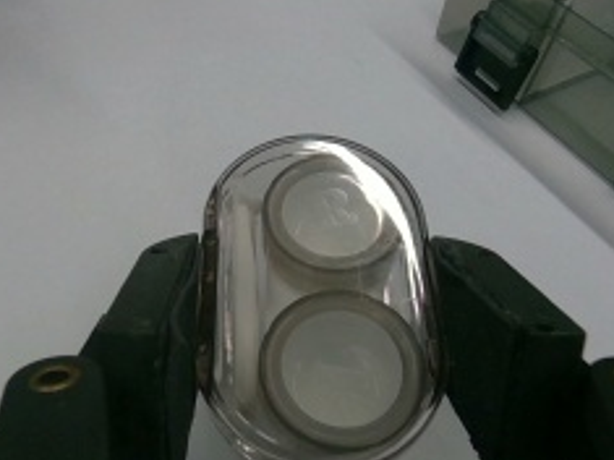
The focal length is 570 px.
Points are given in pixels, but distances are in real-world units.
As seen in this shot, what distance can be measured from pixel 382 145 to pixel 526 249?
0.058 metres

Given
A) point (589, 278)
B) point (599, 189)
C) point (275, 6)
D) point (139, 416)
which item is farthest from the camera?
point (275, 6)

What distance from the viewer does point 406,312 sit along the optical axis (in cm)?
8.2

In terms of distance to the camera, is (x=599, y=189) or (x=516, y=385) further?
(x=599, y=189)

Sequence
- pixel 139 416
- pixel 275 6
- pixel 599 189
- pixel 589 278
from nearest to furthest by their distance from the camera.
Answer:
1. pixel 139 416
2. pixel 589 278
3. pixel 599 189
4. pixel 275 6

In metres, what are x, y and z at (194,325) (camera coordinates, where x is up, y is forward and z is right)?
(-0.014, 0.084, -0.017)

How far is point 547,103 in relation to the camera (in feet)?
0.668

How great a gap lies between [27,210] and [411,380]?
13.7cm

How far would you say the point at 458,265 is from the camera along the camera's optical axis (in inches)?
3.41

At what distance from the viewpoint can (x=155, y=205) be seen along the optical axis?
173 millimetres

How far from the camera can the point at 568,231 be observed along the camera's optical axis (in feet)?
0.602

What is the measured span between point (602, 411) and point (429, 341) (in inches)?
0.93

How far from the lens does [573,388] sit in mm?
72

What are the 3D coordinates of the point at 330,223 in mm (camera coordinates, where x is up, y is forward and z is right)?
(1, 86, 3)

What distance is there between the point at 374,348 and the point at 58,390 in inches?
1.57

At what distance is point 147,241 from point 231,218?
0.084 metres

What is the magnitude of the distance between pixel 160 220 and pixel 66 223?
1.10 inches

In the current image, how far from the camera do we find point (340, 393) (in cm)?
7.3

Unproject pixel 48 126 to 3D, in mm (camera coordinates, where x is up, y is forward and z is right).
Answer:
(35, 189, -88)

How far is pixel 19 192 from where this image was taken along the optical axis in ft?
0.559

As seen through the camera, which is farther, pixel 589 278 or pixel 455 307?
pixel 589 278

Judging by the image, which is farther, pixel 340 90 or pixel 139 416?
pixel 340 90

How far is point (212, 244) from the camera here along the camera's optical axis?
0.087 metres
